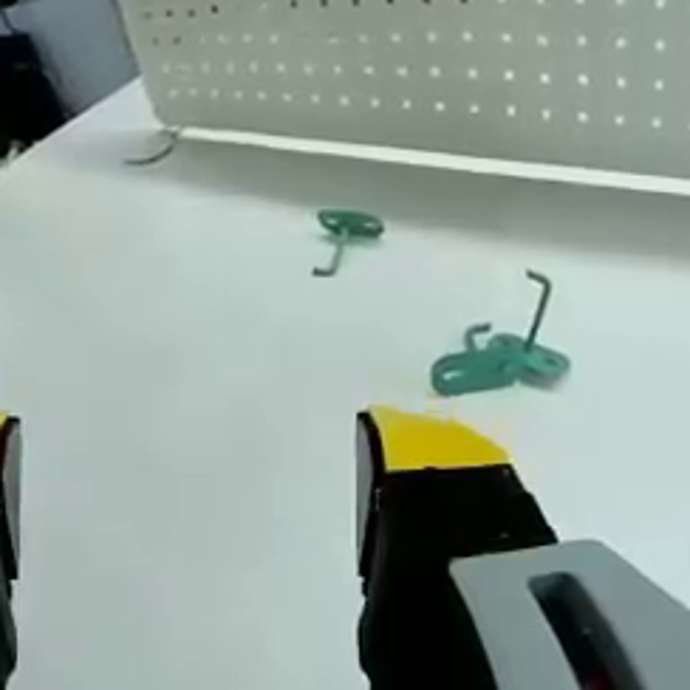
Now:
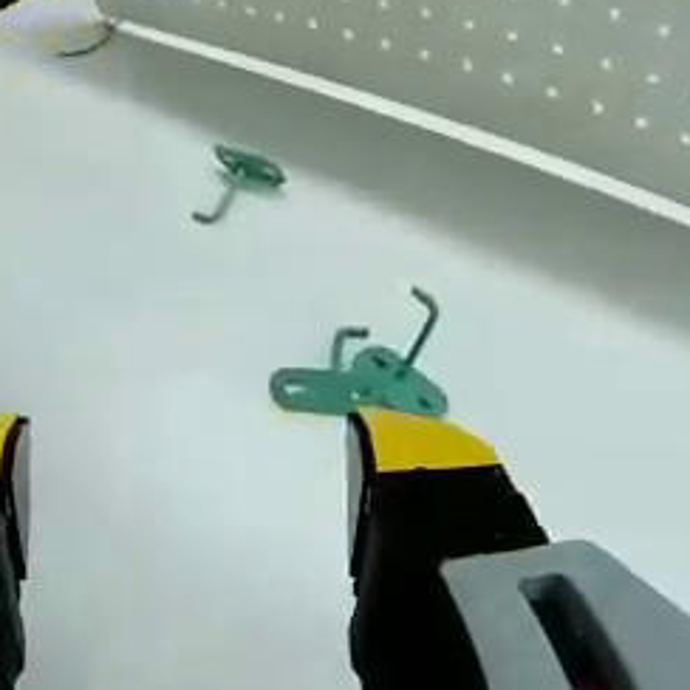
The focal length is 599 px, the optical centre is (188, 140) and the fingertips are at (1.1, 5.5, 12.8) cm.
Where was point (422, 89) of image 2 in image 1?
[478, 138]
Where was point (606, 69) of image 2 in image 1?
[622, 87]
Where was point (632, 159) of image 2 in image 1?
[661, 156]
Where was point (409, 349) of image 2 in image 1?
[530, 326]
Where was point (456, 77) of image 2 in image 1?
[504, 122]
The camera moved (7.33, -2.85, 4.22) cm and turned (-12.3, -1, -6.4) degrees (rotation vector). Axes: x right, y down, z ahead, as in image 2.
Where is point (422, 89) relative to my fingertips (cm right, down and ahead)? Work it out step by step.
Match in image 1: (478, 138)
Lens distortion: too large to triangulate
Depth: about 32.8 cm
Right of the camera: about 13.6 cm
Down from the camera: about -3.0 cm
From the fingertips = (right, down, depth) - fingertips = (13.6, -3.0, 32.8) - (1.1, 5.5, 12.8) = (12.5, -8.5, 20.0) cm
Is that point where the fingertips would close? no
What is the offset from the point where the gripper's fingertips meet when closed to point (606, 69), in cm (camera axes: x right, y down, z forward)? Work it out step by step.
Match in image 1: (622, 87)
Lens distortion: too large to triangulate
Depth: about 23.5 cm
Right of the camera: about 20.1 cm
Down from the camera: about -3.4 cm
From the fingertips = (right, down, depth) - fingertips = (20.1, -3.4, 23.5) - (1.1, 5.5, 12.8) = (19.0, -8.9, 10.7) cm
Is that point where the fingertips would close? no
